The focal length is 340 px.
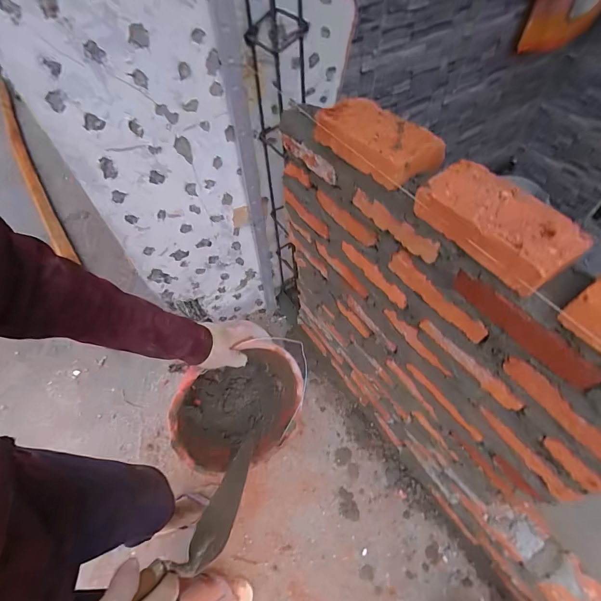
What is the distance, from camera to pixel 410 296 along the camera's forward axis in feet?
1.974

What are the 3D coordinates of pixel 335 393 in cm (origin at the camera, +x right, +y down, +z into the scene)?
(12.8, 33.6, 121.3)

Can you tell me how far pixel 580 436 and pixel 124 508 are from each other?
2.217 feet

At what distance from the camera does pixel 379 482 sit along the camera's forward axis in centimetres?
106.2

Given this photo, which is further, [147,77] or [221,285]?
[221,285]

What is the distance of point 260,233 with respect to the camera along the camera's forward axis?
1108 mm

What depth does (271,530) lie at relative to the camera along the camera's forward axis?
0.999m

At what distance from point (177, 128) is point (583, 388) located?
2.783ft

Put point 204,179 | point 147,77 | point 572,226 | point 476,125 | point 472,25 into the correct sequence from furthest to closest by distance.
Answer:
1. point 476,125
2. point 472,25
3. point 204,179
4. point 147,77
5. point 572,226

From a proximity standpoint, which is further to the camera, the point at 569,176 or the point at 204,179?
the point at 569,176

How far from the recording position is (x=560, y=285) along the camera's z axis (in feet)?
1.415

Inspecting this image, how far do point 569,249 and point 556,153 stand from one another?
1548mm

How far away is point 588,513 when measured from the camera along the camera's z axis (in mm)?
997

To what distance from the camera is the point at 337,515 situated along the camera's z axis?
102.0cm

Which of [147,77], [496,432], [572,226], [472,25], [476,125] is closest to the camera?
[572,226]

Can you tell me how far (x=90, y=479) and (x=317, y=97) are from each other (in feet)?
3.230

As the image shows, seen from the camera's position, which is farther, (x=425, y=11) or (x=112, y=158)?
(x=425, y=11)

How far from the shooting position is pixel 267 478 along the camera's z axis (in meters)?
1.077

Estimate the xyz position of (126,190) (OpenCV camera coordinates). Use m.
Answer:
(-0.400, -0.252, 0.775)

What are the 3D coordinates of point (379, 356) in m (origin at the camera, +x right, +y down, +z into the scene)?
(0.193, 0.138, 0.826)

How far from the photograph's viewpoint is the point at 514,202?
0.428 metres

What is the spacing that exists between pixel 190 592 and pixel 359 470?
22.22 inches

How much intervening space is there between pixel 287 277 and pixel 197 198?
532mm
